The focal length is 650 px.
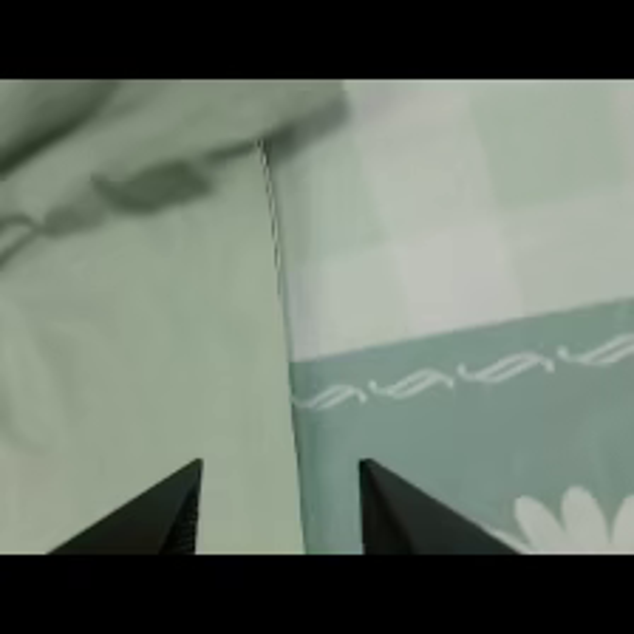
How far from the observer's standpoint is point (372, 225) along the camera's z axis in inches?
9.96

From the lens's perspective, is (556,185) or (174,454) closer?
(556,185)

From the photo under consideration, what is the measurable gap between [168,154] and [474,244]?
0.424ft

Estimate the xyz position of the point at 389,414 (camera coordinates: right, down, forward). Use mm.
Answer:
(48, 27, 275)

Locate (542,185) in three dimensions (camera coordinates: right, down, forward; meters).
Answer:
(0.094, -0.059, 0.228)

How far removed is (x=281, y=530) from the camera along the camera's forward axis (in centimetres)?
31.6

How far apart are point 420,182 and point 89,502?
243 millimetres

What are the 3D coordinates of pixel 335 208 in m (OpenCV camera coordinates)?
(0.024, -0.057, 0.256)

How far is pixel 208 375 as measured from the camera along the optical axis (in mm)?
300

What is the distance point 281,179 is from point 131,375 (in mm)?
122

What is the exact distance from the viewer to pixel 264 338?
0.284m

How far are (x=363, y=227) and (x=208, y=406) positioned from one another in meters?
0.113

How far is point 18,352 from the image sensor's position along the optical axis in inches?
13.28

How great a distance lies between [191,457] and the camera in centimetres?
32.1

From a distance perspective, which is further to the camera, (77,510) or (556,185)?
(77,510)

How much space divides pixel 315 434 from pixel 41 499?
0.176 metres

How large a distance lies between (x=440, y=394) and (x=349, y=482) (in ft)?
0.198

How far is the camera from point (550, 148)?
223 millimetres

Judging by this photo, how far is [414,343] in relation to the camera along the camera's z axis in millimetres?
263

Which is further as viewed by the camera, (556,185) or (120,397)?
(120,397)

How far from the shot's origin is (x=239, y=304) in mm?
284
